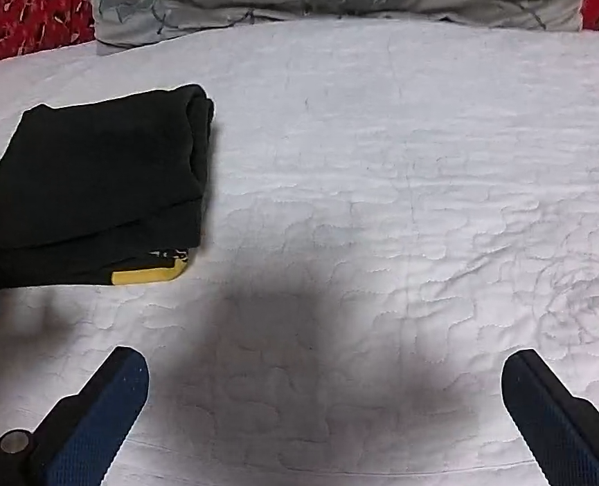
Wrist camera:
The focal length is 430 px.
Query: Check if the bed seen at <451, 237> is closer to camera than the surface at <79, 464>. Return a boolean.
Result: false
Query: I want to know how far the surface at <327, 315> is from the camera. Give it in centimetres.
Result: approx. 23.0 centimetres
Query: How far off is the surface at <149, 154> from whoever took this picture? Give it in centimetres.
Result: approx. 26.5 centimetres
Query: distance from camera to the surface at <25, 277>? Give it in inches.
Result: approx. 10.1 inches
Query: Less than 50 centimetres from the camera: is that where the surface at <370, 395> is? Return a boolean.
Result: true
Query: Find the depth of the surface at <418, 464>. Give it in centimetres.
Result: approx. 17.9 centimetres
